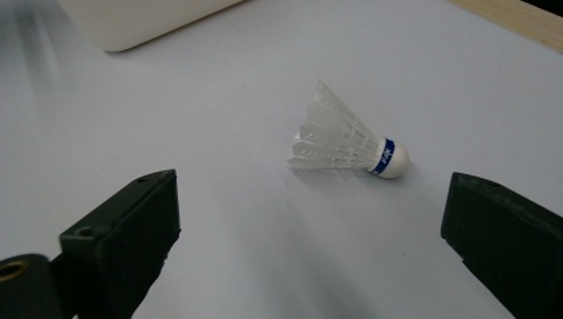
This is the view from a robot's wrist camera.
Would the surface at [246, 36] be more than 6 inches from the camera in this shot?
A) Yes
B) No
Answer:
A)
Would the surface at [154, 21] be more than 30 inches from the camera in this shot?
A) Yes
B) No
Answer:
B)
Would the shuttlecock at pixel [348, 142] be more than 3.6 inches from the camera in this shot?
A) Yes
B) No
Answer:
A)
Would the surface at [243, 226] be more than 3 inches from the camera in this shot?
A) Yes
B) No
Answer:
A)
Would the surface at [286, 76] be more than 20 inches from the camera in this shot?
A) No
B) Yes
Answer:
A)
